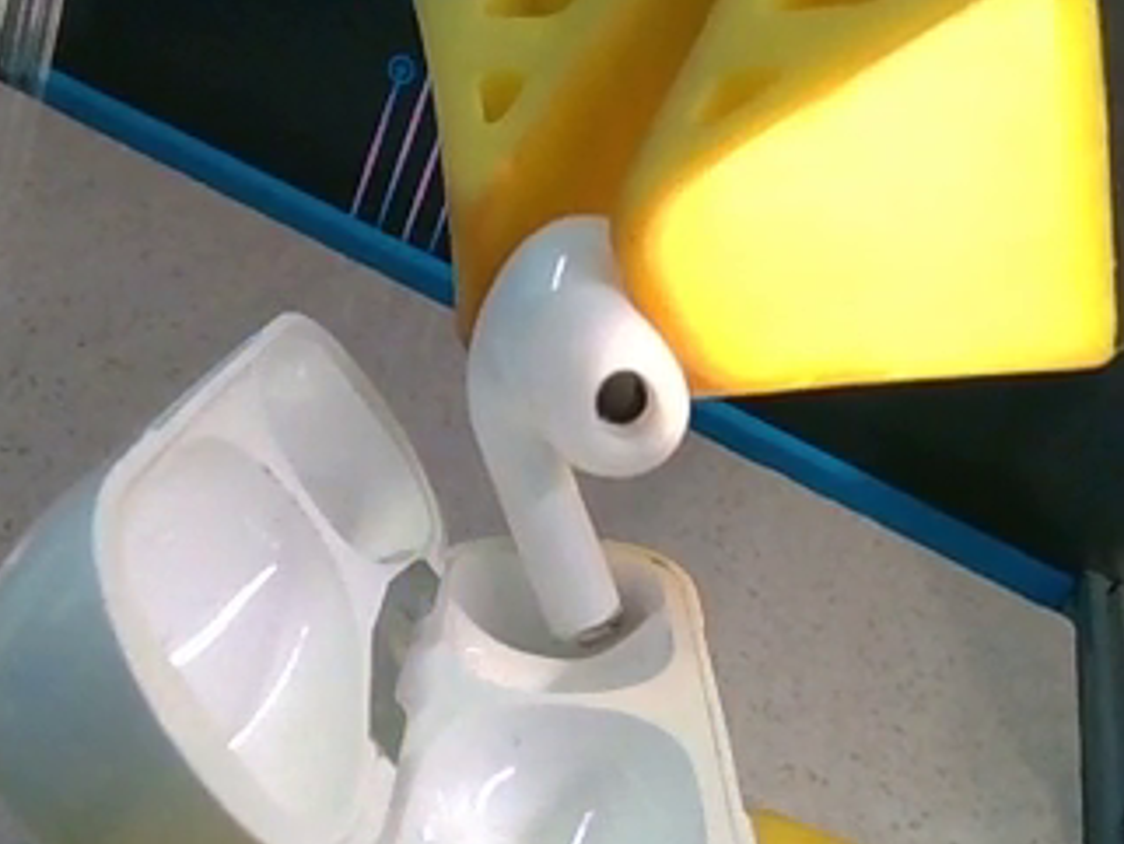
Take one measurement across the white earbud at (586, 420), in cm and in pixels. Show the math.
True size: about 1.5 cm
Edge pixels: (483, 459), (683, 385)
Size in the image = sqrt((683 - 483)^2 + (459 - 385)^2) = 213 px
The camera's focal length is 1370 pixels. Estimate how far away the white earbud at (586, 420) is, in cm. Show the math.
Depth = focal length * true size / size in the image = 1370 * 1.5 / 213 = 9.6 cm
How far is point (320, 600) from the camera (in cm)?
7.6
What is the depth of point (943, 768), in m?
0.539
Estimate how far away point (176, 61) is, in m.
0.858
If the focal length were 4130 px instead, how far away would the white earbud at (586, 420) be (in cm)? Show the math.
Depth = focal length * true size / size in the image = 4130 * 1.5 / 213 = 29.1 cm
